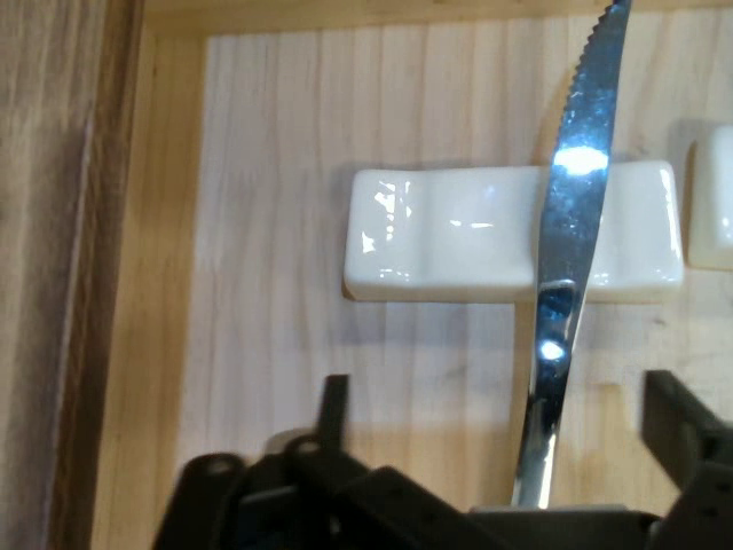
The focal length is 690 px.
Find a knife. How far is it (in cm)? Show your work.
Location: (569, 218)
Opposite edges: (538, 247), (592, 256)
Apparent span = sqrt((592 - 538)^2 + (256 - 247)^2) = 55 px
Actual span: about 1.6 cm
Distance = focal length * actual span / apparent span = 690 * 1.6 / 55 = 20.1 cm
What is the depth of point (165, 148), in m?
0.268
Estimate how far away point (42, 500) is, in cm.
13.7
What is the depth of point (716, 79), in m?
0.238
